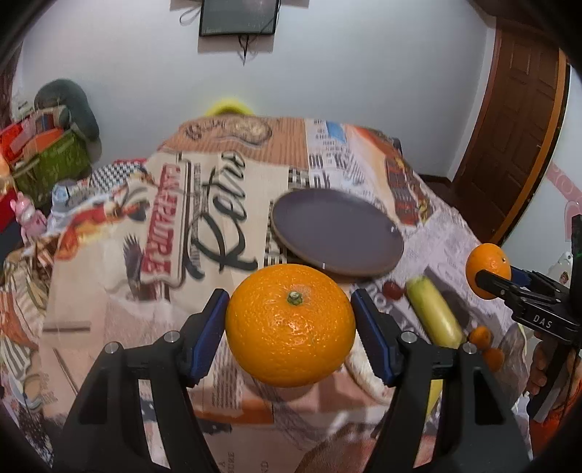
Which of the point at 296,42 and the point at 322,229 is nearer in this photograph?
the point at 322,229

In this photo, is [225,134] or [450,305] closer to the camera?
[450,305]

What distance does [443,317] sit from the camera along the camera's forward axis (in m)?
0.200

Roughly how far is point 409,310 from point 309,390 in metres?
0.151

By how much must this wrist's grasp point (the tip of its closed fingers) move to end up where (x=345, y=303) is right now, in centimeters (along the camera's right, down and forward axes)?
(2.6, -0.1, -2.8)

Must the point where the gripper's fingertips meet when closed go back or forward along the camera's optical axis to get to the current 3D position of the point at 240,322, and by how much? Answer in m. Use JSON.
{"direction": "back", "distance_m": 0.038}

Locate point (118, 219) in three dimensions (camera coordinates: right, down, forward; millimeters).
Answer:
(-237, -20, 239)

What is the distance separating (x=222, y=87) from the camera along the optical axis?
1.015 m

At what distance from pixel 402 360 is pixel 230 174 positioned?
371 millimetres

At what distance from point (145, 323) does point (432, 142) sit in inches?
84.82

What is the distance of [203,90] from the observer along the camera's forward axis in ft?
3.264

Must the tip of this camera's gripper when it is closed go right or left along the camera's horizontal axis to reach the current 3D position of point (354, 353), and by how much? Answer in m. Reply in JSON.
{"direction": "right", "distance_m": 0.056}

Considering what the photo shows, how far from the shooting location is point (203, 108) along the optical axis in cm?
106.9

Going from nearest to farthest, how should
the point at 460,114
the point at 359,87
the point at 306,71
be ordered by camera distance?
the point at 306,71
the point at 359,87
the point at 460,114

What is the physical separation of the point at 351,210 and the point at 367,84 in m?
1.287

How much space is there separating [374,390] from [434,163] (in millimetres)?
2202

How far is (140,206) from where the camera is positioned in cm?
26.8

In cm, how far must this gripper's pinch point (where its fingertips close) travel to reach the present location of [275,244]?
15.7

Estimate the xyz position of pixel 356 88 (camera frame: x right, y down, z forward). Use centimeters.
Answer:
(41.1, -92.7, 117.2)

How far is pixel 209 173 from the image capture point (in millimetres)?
376

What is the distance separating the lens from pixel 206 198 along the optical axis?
0.320 m

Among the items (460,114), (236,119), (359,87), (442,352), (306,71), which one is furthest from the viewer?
(460,114)

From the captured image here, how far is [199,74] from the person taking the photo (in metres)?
0.918

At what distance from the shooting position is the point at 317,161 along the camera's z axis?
476 millimetres

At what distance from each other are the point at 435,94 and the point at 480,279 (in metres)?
1.831

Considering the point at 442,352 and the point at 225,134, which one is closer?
the point at 442,352

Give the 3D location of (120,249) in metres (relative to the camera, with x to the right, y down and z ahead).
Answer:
(-0.214, 0.019, 0.219)
